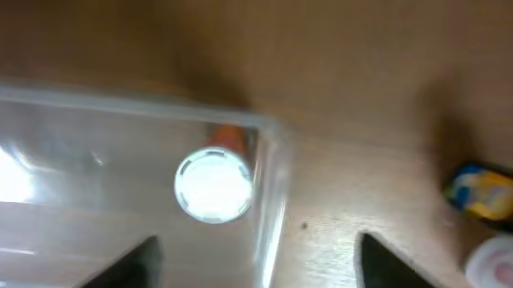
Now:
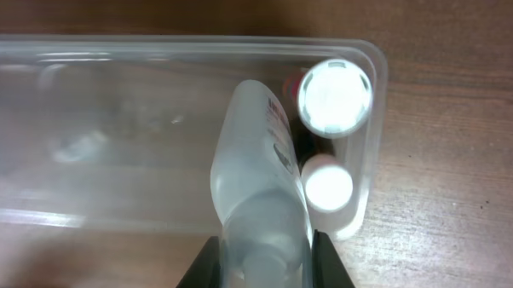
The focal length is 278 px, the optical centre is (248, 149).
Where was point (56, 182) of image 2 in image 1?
out of view
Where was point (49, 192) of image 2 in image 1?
out of view
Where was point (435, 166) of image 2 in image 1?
[368, 220]
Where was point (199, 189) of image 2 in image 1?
[127, 234]
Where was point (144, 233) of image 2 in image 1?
[66, 278]
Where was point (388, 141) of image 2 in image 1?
[321, 193]
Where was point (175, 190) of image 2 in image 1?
[101, 234]
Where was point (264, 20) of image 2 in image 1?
[196, 66]
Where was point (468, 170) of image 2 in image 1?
[400, 225]
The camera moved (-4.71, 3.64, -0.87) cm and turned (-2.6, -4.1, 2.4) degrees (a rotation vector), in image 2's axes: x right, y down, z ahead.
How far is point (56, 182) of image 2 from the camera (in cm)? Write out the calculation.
In image 1: out of view, so can't triangulate
Depth by eye ≈ 32.0 cm
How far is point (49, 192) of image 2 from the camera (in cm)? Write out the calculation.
In image 1: out of view, so can't triangulate
Depth by eye ≈ 32.5 cm
